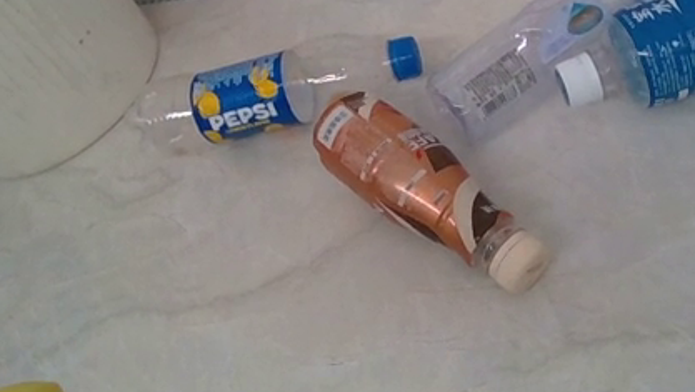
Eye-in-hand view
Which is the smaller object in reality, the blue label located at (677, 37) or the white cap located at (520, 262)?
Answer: The white cap.
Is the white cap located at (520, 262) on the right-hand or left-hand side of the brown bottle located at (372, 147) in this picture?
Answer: Right.
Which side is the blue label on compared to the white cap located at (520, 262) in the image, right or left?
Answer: Right.
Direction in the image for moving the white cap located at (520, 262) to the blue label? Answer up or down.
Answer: Up.
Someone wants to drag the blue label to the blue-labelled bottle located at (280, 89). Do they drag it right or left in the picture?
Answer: Left.
